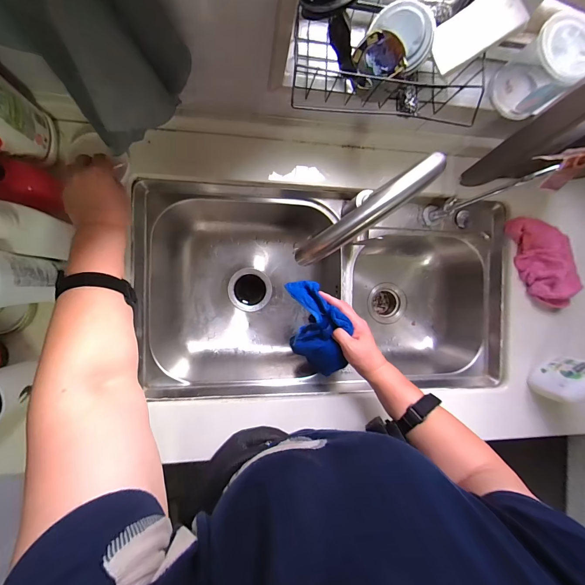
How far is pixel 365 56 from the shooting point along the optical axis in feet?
1.302

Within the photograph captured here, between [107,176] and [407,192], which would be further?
[107,176]

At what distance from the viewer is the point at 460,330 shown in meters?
0.713

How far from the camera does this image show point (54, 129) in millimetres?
469

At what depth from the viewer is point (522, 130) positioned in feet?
1.444

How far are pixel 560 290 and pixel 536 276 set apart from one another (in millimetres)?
51

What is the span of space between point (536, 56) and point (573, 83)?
59mm

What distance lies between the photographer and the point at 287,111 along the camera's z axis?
480mm

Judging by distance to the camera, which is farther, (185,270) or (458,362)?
(185,270)

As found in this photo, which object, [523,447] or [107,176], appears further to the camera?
[523,447]

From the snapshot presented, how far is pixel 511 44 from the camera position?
42.0 cm

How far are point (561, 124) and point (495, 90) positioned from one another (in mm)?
120

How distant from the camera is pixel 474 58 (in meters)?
0.380

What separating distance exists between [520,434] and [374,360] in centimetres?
47.3

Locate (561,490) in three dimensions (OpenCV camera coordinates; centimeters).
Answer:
(59.4, 43.6, 65.9)

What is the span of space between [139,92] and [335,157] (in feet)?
1.146

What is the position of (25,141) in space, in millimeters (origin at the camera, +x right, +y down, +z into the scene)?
(-368, -207, 411)

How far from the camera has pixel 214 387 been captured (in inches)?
23.04

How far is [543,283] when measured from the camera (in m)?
0.616

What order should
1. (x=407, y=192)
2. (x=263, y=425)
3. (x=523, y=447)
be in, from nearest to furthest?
(x=407, y=192) < (x=263, y=425) < (x=523, y=447)

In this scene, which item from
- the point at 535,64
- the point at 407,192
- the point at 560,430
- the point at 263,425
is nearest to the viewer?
the point at 407,192

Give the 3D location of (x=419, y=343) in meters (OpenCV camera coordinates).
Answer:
(0.317, 0.128, 0.747)

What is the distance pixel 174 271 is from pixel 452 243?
0.646m
